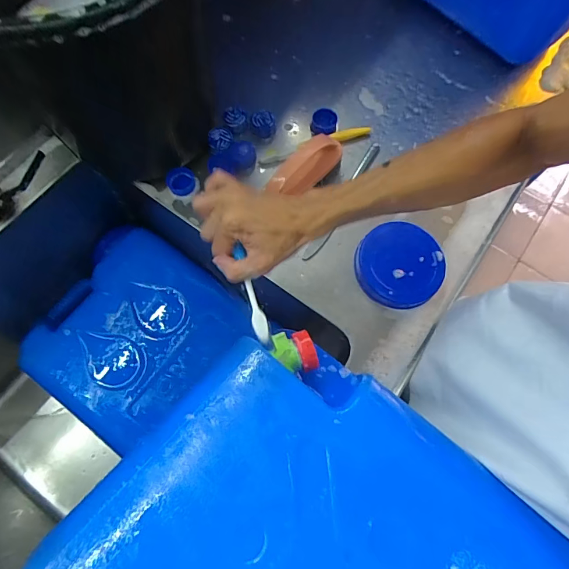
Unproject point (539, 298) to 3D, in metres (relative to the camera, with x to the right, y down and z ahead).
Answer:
(0.220, 0.012, 0.334)

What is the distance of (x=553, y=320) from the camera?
31.3 cm

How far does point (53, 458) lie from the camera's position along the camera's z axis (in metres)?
0.72

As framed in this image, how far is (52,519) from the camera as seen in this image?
26.62 inches

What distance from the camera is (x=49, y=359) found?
2.061 feet

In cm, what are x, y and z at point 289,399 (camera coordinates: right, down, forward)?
(0.4, 9.7, 32.6)

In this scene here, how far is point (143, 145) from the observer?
54.0 cm

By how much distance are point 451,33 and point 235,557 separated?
0.83 metres

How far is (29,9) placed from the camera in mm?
488

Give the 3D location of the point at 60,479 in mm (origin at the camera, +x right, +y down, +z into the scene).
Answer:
(-408, 354, 702)

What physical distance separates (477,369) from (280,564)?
0.26m

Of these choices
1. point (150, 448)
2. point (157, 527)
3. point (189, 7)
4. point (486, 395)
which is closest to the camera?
point (157, 527)

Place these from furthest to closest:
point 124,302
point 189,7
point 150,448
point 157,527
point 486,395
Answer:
point 124,302 > point 189,7 > point 486,395 > point 150,448 > point 157,527

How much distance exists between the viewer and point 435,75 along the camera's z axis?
2.142 ft

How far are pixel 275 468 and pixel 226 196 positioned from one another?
24.6 cm

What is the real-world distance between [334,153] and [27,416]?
0.75 m

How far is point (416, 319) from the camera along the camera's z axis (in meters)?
0.52

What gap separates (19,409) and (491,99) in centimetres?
102.4

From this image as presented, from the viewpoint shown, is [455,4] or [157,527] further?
[455,4]

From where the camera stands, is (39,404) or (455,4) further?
(39,404)

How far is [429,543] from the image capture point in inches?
10.93

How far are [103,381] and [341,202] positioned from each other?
0.47m

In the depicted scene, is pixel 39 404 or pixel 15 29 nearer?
pixel 15 29
